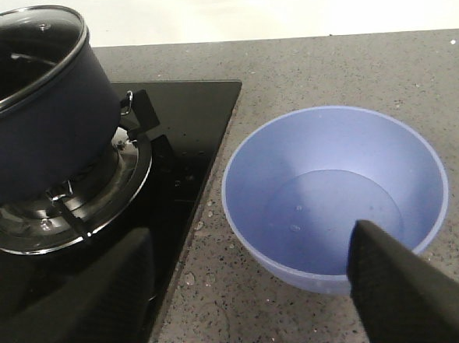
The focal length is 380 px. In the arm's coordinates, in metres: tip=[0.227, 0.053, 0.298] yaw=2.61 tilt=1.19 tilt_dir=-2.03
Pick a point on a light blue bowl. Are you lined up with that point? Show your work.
Light blue bowl: at (335, 195)
Spot straight below the gripper: below the image
Gap right in the image ≈ 0.044 m
Gap up in the image ≈ 0.143 m
Image right, in the arm's axes = (cos(yaw), sin(yaw)) = (cos(2.61), sin(2.61)) = (-0.862, 0.507)
Image up, in the arm's axes = (-sin(yaw), cos(yaw)) = (-0.507, -0.862)
Move = gap right * image right + gap up * image up = 0.044 * (-0.862, 0.507) + 0.143 * (-0.507, -0.862) = (-0.110, -0.101) m
New position = tip + move = (0.227, 0.053) + (-0.110, -0.101) = (0.117, -0.048) m
Distance to move = sqrt((-0.110)^2 + (-0.101)^2) = 0.149 m
Lined up (within 0.02 m)? 0.149 >= 0.02, so no
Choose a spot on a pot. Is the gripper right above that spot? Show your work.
Pot: at (47, 118)
Spot straight below the gripper: below the image
Gap right in the image ≈ -0.153 m
Gap up in the image ≈ 0.155 m
Image right, in the arm's axes = (cos(yaw), sin(yaw)) = (cos(2.61), sin(2.61)) = (-0.862, 0.507)
Image up, in the arm's axes = (-sin(yaw), cos(yaw)) = (-0.507, -0.862)
Move = gap right * image right + gap up * image up = -0.153 * (-0.862, 0.507) + 0.155 * (-0.507, -0.862) = (0.053, -0.211) m
New position = tip + move = (0.227, 0.053) + (0.053, -0.211) = (0.280, -0.158) m
Distance to move = sqrt(0.053^2 + (-0.211)^2) = 0.218 m
Lined up (within 0.02 m)? 0.218 >= 0.02, so no
